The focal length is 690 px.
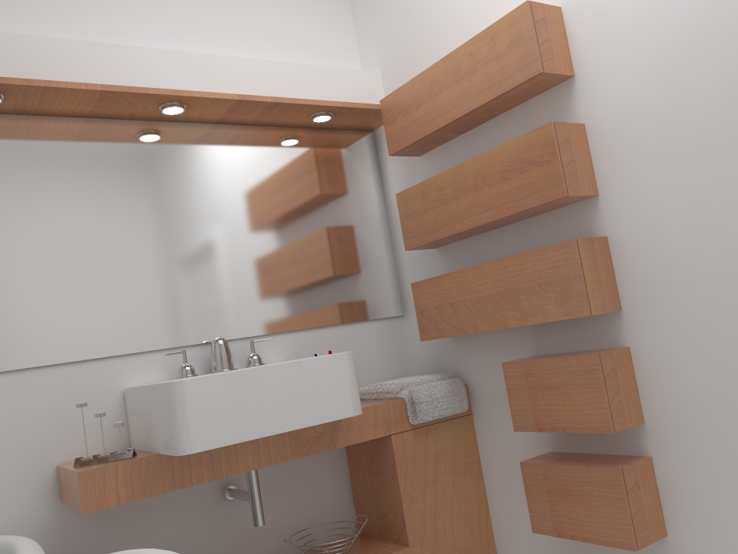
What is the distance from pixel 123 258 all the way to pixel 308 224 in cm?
80

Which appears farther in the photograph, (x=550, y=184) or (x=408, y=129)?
(x=408, y=129)

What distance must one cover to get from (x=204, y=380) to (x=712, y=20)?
5.83 feet

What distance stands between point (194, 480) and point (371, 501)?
85 centimetres

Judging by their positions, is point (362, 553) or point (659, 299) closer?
point (659, 299)

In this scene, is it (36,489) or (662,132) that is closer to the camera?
(662,132)

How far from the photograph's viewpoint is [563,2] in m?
2.31

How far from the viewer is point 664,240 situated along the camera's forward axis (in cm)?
208

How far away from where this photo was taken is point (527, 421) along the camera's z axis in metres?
2.38

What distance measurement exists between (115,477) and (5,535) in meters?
0.33

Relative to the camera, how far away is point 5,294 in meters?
2.30

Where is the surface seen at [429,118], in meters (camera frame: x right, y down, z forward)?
(0.24, -0.62, 2.68)

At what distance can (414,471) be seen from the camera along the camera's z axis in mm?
2653

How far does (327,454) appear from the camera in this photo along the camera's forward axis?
113 inches

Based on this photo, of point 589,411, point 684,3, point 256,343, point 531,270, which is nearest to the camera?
point 684,3

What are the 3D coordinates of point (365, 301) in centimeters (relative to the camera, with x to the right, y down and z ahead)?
(-1, 11, 308)

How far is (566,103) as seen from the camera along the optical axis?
2.34 metres

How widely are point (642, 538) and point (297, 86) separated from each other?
2.13 metres

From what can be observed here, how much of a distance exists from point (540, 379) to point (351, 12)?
203 cm

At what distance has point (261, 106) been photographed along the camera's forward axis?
107 inches

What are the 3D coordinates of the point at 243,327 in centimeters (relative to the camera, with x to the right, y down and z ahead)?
(-50, 20, 274)

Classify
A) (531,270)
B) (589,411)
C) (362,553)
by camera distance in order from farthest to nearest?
(362,553)
(531,270)
(589,411)

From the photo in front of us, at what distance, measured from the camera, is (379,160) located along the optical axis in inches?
128
